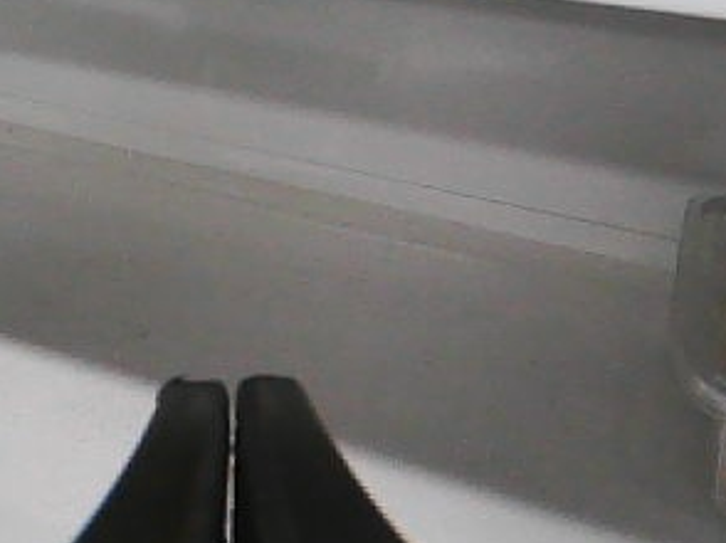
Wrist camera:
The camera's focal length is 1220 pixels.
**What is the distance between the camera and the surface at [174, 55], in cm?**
72.9 centimetres

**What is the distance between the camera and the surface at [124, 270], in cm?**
65.6 centimetres

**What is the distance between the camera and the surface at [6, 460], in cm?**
52.3 centimetres

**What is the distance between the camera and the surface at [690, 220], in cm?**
54.1 centimetres

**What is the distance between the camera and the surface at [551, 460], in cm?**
53.7 centimetres

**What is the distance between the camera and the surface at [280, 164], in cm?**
73.3 centimetres

